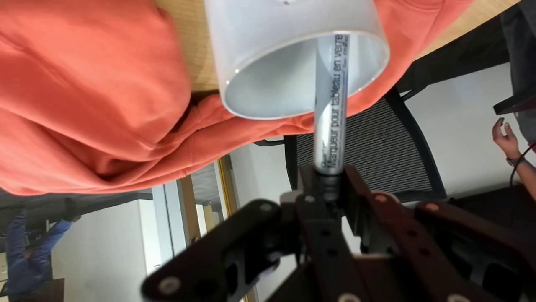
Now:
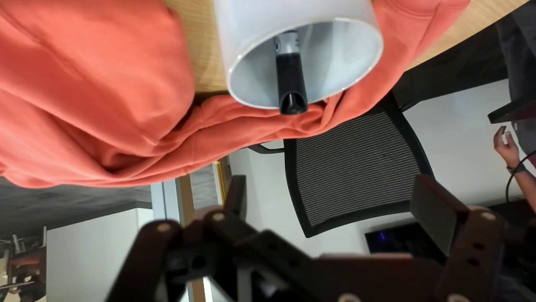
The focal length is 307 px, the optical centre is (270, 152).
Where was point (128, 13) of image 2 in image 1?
[116, 17]
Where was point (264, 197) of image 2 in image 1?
[265, 187]
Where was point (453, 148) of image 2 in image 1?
[454, 134]
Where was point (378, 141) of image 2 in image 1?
[380, 132]
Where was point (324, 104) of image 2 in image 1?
hidden
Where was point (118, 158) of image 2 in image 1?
[113, 164]
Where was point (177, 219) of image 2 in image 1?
[179, 212]
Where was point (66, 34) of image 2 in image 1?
[50, 41]
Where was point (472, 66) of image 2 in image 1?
[474, 50]
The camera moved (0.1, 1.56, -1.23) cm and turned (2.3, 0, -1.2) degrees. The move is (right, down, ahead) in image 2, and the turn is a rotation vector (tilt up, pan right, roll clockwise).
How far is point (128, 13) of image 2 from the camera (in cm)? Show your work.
Same point in image 1: (116, 17)
Lens distortion: small
Without the rotation = (116, 17) rotated by (-2.3, 0, 1.2) degrees = (121, 28)
Shift in y = 28 − 13 = 15 px
Pixels from centre = 28 − 152 = -124 px
Depth = (focal length × move down − pixels from centre × move ahead) / shift = (307 × 1.56 − (-124) × (-1.23)) / 15 = (478.92 − 152.52) / 15 = 326.4 / 15 = 21.8 cm
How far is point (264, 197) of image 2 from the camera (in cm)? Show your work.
Same point in image 1: (265, 187)
Lens distortion: small
Without the rotation = (265, 187) rotated by (-2.3, 0, 1.2) degrees = (264, 199)
Shift in y = 199 − 197 = 2 px, too small to triangulate
Estimated depth ≈ 268.4 cm
